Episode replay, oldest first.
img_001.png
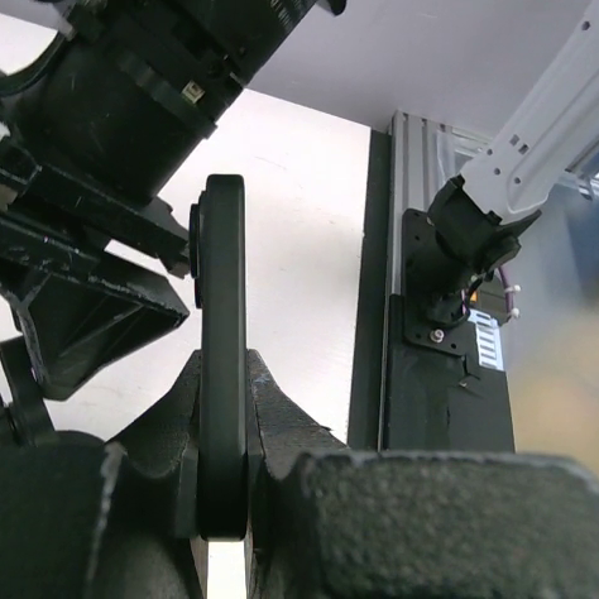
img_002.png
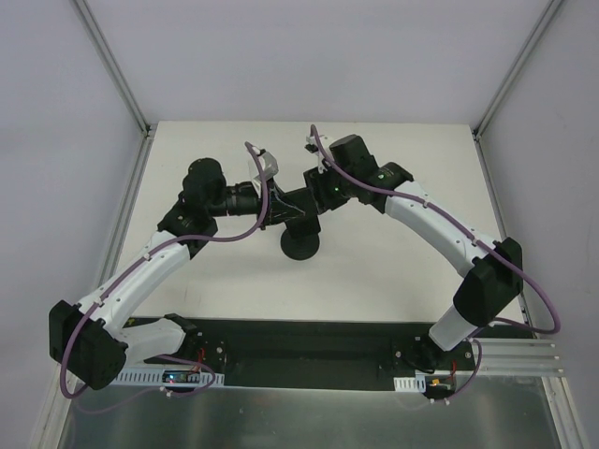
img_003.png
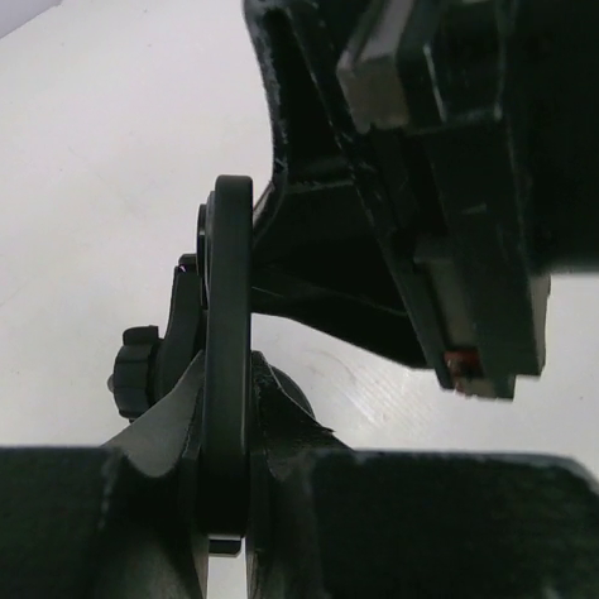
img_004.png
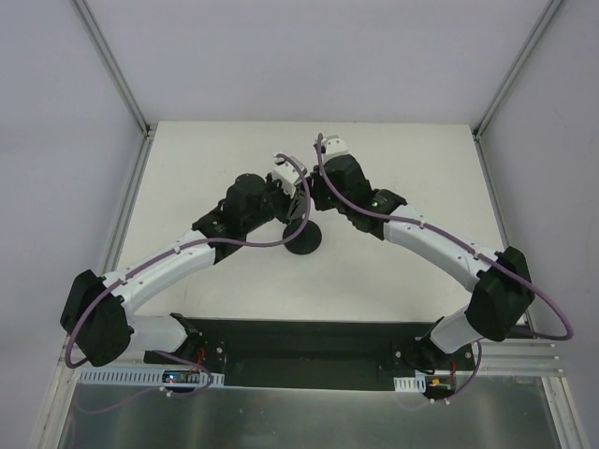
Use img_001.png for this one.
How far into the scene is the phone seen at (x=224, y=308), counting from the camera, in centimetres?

9.0

